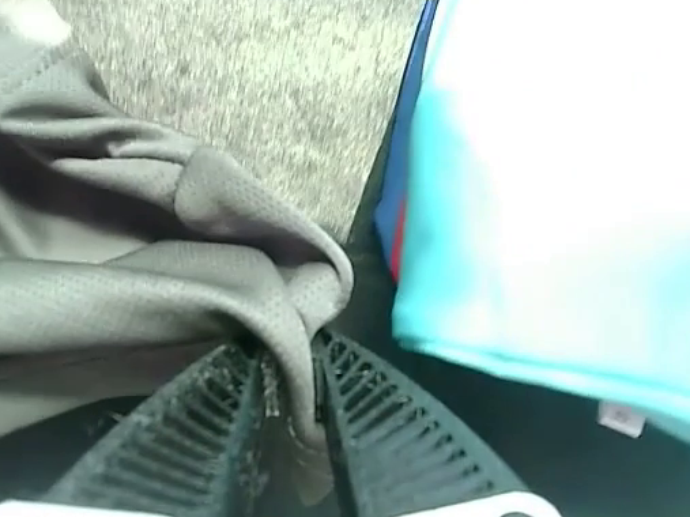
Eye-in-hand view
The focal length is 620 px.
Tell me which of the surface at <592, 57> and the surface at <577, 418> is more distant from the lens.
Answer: surface at <577, 418>
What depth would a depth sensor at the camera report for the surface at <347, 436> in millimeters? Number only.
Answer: 100
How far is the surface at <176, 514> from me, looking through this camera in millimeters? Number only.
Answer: 82
